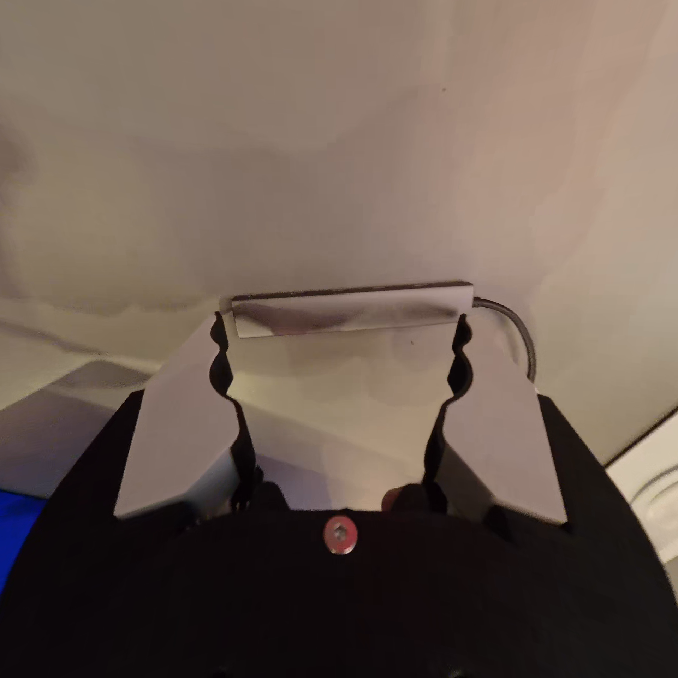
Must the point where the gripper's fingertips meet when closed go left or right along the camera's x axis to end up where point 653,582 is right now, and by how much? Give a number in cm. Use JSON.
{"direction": "right", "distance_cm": 5.2}

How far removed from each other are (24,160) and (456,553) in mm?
195

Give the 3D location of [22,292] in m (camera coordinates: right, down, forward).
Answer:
(-0.152, -0.022, 0.136)

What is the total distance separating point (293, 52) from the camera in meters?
0.109

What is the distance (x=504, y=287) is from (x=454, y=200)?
0.055 meters

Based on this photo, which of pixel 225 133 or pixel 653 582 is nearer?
pixel 653 582

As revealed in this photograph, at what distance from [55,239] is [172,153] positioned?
0.067m

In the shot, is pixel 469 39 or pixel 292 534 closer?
pixel 292 534

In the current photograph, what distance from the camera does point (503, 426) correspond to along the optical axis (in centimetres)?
7.4

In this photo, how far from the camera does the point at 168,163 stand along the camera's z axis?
0.120 metres

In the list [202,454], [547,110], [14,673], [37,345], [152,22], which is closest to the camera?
[14,673]

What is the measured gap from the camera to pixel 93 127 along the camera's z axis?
0.371 feet

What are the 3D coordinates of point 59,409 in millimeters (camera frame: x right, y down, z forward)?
(-161, 40, 164)

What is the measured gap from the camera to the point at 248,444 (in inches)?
2.97

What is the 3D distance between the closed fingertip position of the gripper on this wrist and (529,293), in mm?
105

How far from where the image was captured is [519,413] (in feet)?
0.257

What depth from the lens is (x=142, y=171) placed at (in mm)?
120

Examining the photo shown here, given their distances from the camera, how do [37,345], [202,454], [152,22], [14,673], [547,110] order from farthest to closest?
[37,345]
[547,110]
[152,22]
[202,454]
[14,673]

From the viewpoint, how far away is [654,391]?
0.633ft

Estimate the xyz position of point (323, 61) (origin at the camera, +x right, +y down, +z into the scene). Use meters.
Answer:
(-0.006, -0.108, 0.110)

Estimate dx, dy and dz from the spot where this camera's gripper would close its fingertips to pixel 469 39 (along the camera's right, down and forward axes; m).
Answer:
(0.050, -0.101, -0.042)

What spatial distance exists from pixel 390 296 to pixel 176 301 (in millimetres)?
109

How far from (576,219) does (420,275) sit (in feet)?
0.265

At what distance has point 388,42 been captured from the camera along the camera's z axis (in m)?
0.109

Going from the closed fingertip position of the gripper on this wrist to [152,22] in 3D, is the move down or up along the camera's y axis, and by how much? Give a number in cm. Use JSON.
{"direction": "up", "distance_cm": 9.8}

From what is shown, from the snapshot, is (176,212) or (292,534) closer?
(292,534)

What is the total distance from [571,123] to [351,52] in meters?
0.100
